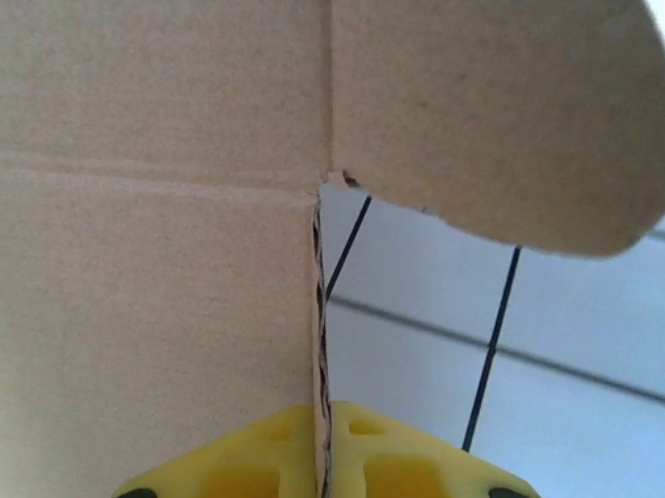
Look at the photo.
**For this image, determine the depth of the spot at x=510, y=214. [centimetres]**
6.4

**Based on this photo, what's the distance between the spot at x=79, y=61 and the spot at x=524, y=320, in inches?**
10.8

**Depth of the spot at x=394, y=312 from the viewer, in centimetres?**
31.0

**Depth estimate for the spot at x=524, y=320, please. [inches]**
11.7

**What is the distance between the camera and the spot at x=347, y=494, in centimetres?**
6.2

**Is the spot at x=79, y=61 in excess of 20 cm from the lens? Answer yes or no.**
no

